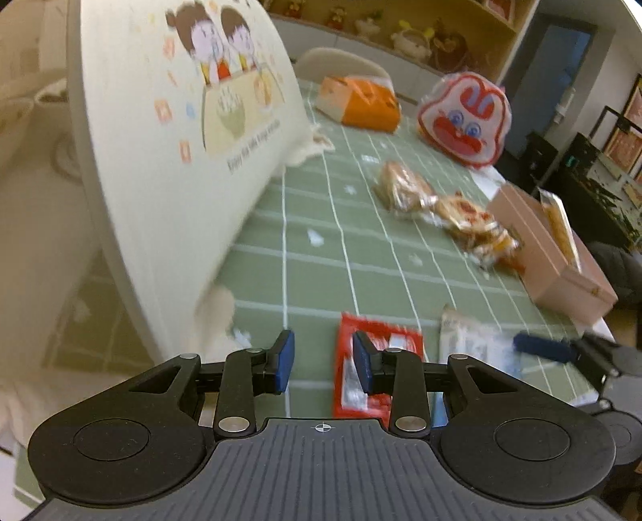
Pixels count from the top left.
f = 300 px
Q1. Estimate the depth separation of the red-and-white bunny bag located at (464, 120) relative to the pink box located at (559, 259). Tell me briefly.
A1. by 27.2 cm

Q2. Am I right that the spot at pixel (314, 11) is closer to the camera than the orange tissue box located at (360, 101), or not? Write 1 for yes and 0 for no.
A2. 0

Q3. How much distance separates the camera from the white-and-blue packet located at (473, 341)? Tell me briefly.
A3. Looks like 19.5 cm.

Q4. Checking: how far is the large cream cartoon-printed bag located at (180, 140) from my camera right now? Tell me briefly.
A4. I'd estimate 13.1 cm.

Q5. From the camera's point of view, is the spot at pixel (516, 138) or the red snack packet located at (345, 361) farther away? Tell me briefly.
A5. The farther one is the spot at pixel (516, 138).

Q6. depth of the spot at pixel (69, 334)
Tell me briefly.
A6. About 11.8 cm from the camera.

